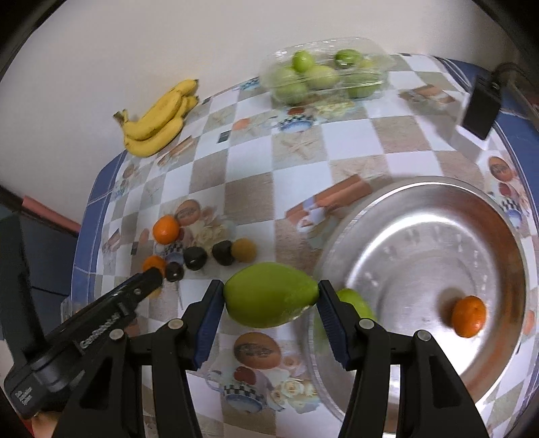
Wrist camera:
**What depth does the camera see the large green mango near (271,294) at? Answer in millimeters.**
about 100 mm

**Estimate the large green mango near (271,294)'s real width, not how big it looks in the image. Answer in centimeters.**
about 5.0 cm

